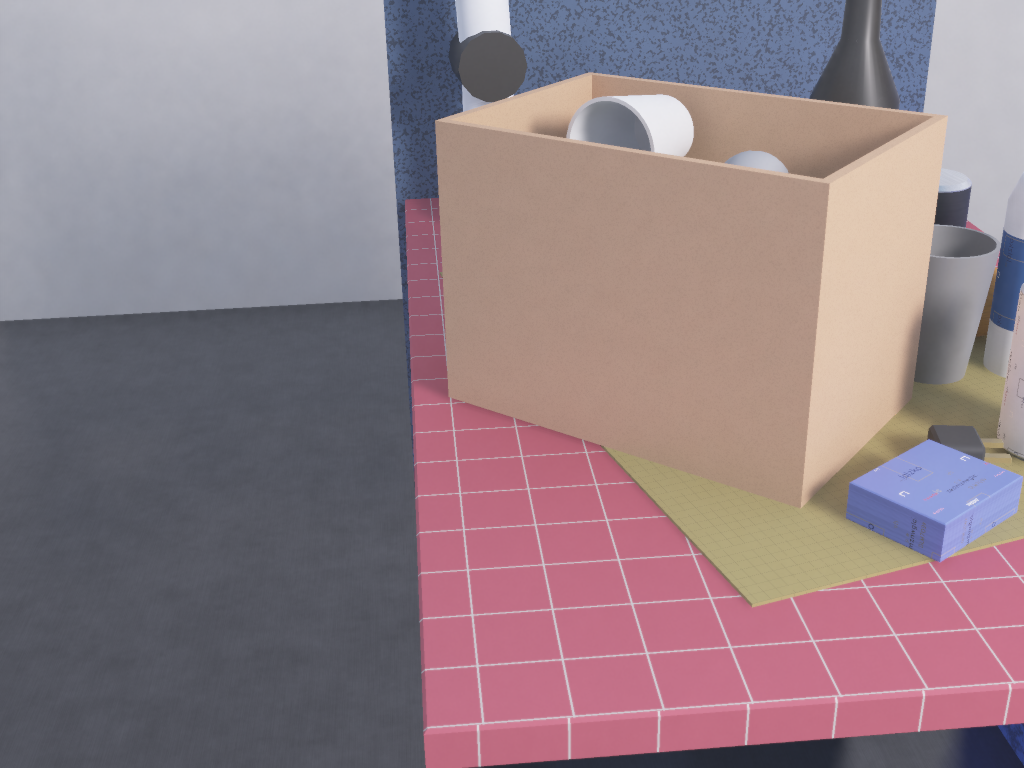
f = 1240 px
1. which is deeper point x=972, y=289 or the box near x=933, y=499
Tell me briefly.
Point x=972, y=289 is deeper.
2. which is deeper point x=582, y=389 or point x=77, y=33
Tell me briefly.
Point x=77, y=33 is deeper.
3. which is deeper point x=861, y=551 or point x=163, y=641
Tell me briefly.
Point x=163, y=641 is deeper.
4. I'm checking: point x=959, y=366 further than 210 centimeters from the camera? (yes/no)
No.
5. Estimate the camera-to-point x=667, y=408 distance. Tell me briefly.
Estimated at 85.3 centimeters.
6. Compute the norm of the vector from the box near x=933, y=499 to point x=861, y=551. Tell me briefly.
My estimate is 5.5 centimeters.
